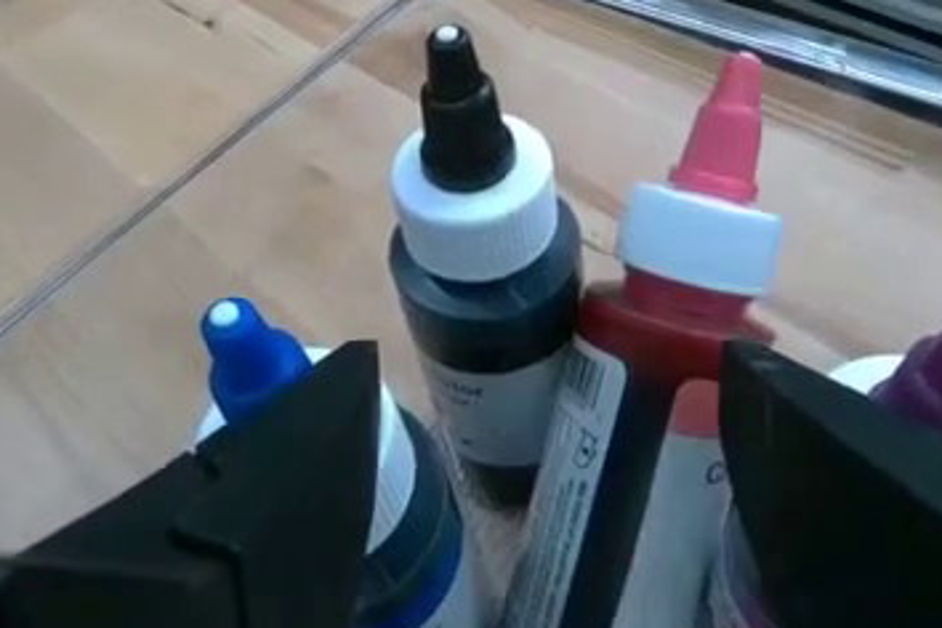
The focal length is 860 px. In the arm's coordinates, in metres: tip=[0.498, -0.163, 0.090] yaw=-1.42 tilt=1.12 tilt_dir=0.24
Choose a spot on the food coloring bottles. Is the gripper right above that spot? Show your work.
Food coloring bottles: at (469, 238)
Going straight down, the gripper lands at: (589, 515)
Gap right in the image ≈ -0.013 m
Gap up in the image ≈ 0.027 m
Image right, in the arm's axes = (cos(yaw), sin(yaw)) = (cos(-1.42), sin(-1.42)) = (0.150, -0.989)
Image up, in the arm's axes = (-sin(yaw), cos(yaw)) = (0.989, 0.150)
Move = gap right × image right + gap up × image up = -0.013 × (0.150, -0.989) + 0.027 × (0.989, 0.150) = (0.025, 0.017) m
Goal = tip + move = (0.498, -0.163) + (0.025, 0.017) = (0.523, -0.146) m
Length of the move = √(0.025² + 0.017²) = 0.030 m
Lined up (within 0.02 m)? 0.030 ≥ 0.02, so no
